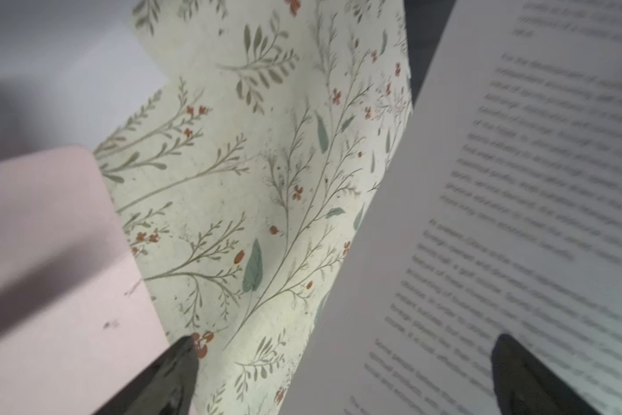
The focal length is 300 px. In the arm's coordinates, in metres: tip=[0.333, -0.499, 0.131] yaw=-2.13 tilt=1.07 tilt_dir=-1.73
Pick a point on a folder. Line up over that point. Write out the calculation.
Folder: at (10, 260)
Going straight down, the gripper lands at: (161, 282)
Offset right in the picture ≈ -0.048 m
Offset up in the picture ≈ 0.026 m
Picture right, in the arm's axes = (cos(yaw), sin(yaw)) = (cos(-2.13), sin(-2.13)) = (-0.531, -0.848)
Picture up, in the arm's axes = (-sin(yaw), cos(yaw)) = (0.848, -0.531)
Move = offset right · picture right + offset up · picture up = -0.048 · (-0.531, -0.848) + 0.026 · (0.848, -0.531) = (0.048, 0.027) m
New position = tip + move = (0.333, -0.499) + (0.048, 0.027) = (0.381, -0.472) m
Length of the move = √(0.048² + 0.027²) = 0.055 m
Lined up already (within 0.02 m)? 0.055 ≥ 0.02, so no
